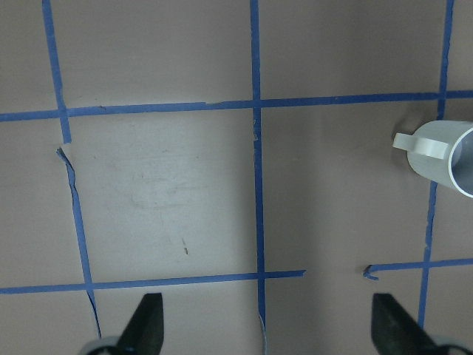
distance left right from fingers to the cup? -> right 20.6 cm
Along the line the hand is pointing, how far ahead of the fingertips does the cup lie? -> 21.7 cm
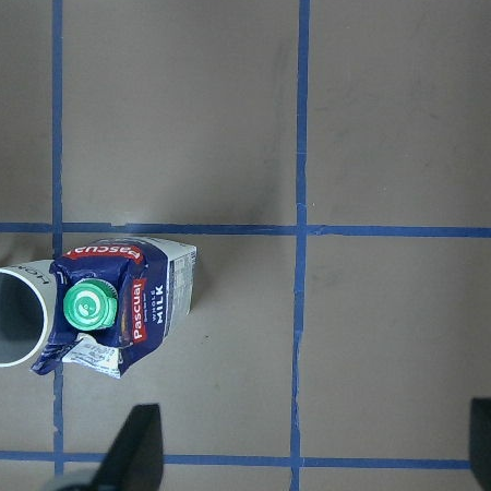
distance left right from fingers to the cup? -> left 27.6 cm
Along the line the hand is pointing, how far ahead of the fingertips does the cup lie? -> 32.4 cm
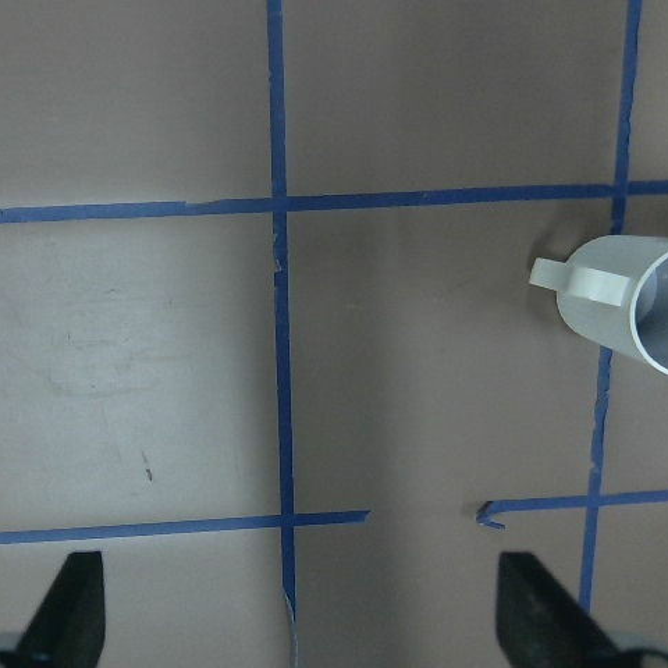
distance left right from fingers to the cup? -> right 21.0 cm
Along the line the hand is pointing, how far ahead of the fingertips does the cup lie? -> 22.7 cm
